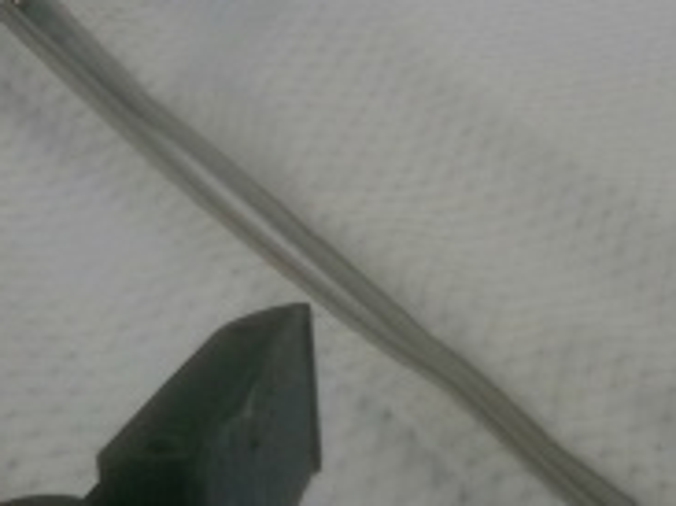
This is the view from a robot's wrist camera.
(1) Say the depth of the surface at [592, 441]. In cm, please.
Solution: The camera is 16.4cm from the surface at [592, 441].
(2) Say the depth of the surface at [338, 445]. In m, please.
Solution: 0.170m or so.
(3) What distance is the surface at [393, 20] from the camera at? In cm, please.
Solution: Maybe 26.2cm.
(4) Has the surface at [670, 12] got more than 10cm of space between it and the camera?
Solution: Yes.
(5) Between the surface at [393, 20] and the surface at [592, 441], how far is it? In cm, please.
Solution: Best guess: 15.5cm.
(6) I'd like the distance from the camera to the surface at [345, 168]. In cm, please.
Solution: 22.8cm from the camera.
